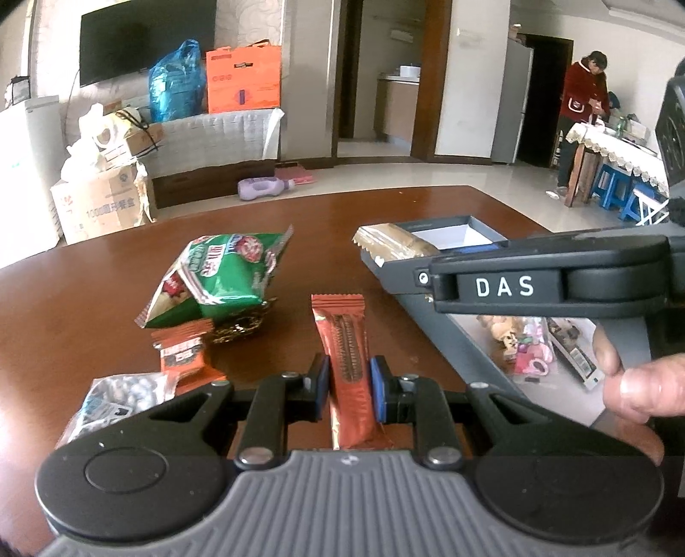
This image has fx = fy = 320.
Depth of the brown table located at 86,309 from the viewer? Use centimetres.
Roughly 27.1 cm
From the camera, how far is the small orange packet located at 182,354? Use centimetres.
Roughly 21.9 cm
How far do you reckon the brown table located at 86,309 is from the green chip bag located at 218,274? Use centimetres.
Roughly 20.3 cm
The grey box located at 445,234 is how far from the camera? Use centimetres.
Roughly 41.8 cm
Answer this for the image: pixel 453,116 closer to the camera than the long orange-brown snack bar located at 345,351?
No
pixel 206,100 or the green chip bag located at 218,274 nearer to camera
The green chip bag located at 218,274
